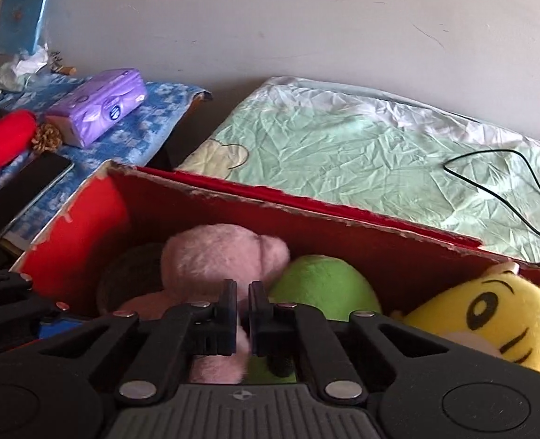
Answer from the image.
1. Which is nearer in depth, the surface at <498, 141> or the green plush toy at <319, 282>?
green plush toy at <319, 282>
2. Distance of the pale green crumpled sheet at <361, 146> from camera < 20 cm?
no
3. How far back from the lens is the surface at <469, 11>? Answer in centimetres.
40.9
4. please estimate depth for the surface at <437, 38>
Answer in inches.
18.2
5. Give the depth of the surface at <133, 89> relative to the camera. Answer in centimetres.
53.0
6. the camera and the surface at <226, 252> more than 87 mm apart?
yes
